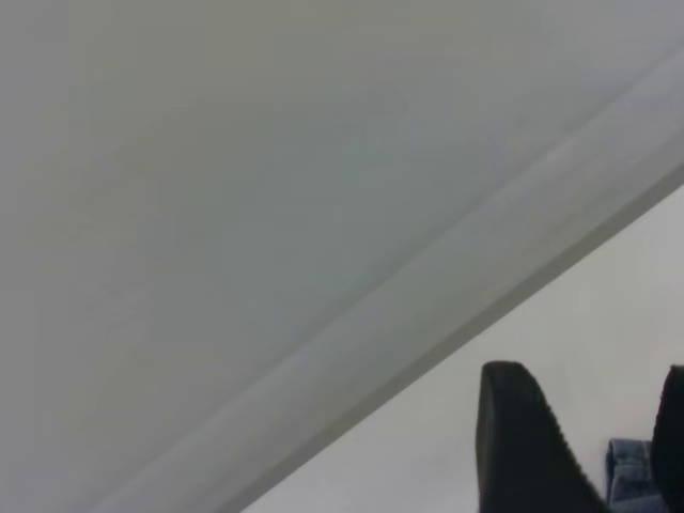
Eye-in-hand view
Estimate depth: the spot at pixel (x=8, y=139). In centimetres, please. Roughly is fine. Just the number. 26
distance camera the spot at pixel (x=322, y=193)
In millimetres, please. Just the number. 365
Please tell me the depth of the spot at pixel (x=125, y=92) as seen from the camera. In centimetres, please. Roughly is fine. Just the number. 27
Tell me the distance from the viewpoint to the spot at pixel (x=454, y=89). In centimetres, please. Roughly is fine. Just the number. 36
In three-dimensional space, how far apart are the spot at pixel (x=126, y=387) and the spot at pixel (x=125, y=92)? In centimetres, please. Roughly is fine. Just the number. 19
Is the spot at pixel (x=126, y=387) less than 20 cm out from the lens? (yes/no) No
